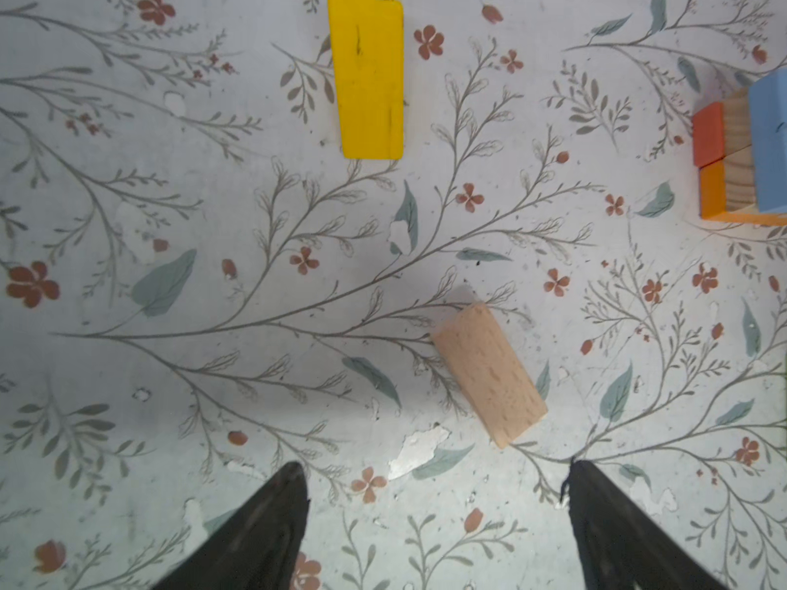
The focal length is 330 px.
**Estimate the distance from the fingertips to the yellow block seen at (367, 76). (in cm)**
14.9

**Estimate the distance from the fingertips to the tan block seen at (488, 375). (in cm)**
6.5

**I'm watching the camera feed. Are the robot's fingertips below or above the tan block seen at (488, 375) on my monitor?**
below

